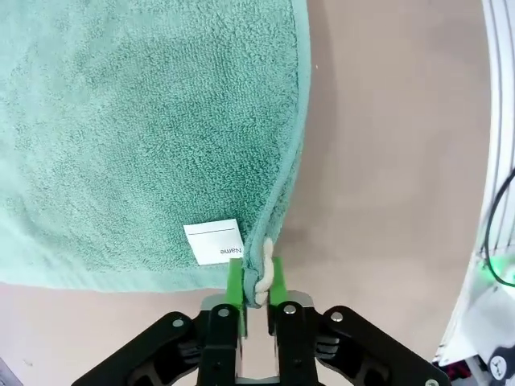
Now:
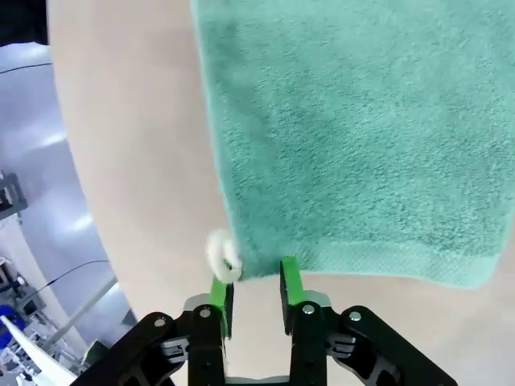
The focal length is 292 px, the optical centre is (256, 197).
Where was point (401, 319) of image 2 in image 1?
[76, 332]
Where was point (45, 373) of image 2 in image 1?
out of view
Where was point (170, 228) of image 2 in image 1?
out of view
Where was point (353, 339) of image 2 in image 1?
on the gripper
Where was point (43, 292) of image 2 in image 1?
out of view
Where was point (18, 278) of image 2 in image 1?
out of view
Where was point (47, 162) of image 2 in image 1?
out of view
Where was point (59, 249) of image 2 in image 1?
out of view
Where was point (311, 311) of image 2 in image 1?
on the gripper
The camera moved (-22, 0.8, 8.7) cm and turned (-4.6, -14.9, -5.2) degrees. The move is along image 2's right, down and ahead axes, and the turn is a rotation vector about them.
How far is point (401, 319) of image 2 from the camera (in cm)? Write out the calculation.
In image 1: (76, 332)
Lens distortion: too large to triangulate
Estimated depth ≈ 17.9 cm
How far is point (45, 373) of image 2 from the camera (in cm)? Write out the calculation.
In image 1: out of view, so can't triangulate
Estimated depth ≈ 99.1 cm
